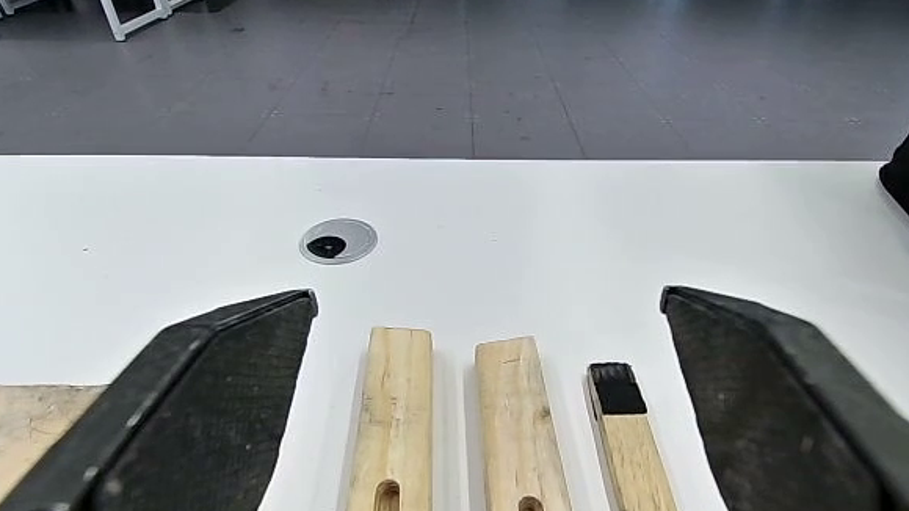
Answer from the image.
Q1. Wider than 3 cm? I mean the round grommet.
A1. yes

